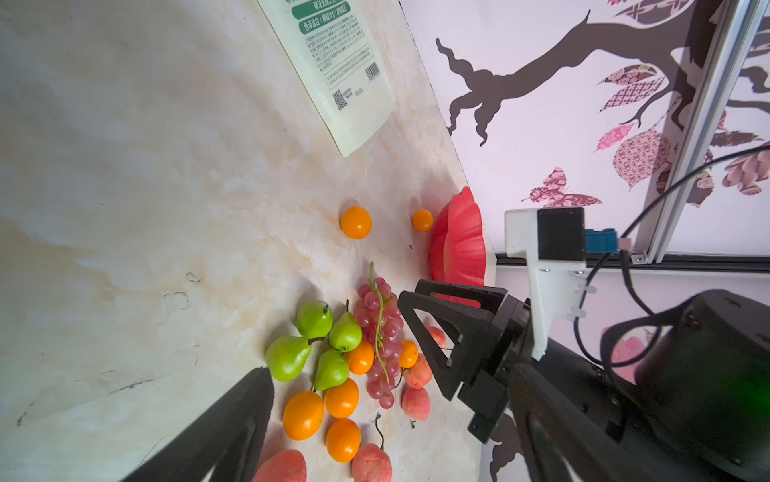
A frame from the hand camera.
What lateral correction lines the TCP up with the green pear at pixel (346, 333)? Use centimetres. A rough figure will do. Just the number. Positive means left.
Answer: 4
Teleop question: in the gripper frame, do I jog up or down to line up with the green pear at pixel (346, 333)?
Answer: down
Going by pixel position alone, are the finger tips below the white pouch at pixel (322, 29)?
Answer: yes
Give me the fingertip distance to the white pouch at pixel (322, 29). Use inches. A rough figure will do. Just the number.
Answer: 12
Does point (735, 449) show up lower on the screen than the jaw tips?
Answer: yes
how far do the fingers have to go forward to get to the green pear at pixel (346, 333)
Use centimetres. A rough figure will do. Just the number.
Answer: 13
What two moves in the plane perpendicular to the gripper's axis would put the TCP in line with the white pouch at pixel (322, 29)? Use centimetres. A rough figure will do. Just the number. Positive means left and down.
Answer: 6, -13
